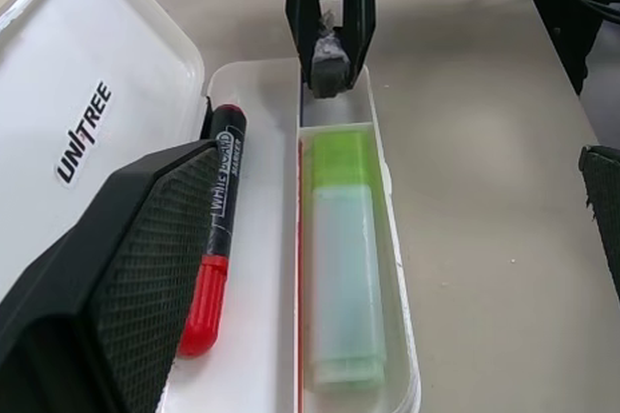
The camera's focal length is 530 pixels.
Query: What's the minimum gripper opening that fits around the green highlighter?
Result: 2.6 centimeters
